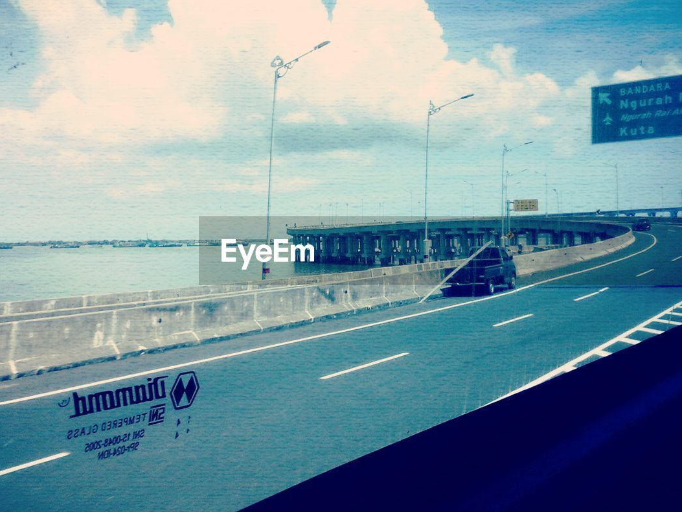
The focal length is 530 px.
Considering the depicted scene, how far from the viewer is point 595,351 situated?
413 inches

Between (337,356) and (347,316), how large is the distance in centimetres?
725

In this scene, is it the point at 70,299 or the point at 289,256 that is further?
the point at 70,299

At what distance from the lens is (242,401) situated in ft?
23.5

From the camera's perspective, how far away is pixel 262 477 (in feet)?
15.6

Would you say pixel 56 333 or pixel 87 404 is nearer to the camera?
pixel 87 404

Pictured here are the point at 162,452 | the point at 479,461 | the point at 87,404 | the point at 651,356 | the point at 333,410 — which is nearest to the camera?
the point at 479,461

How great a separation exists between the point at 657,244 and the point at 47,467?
5338cm

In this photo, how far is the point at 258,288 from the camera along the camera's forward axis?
915 inches

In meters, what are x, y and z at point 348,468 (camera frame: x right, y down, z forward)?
(0.02, 0.69, 1.71)

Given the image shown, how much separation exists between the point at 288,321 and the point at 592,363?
486 inches

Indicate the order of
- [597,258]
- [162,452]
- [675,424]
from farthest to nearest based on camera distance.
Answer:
1. [597,258]
2. [162,452]
3. [675,424]

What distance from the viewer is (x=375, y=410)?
278 inches

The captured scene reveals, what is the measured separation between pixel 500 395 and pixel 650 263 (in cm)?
3013

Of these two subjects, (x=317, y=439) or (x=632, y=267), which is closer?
(x=317, y=439)

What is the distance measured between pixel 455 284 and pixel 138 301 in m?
13.3

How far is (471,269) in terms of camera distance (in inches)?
909

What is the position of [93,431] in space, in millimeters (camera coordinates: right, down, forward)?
(-1586, 1128, 3329)

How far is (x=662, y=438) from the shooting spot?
6.91 feet

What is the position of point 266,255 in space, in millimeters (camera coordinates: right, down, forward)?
(-907, -1, 6352)

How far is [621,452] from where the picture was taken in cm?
190

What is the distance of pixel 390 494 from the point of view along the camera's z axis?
59.5 inches

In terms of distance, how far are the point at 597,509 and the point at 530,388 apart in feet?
4.45
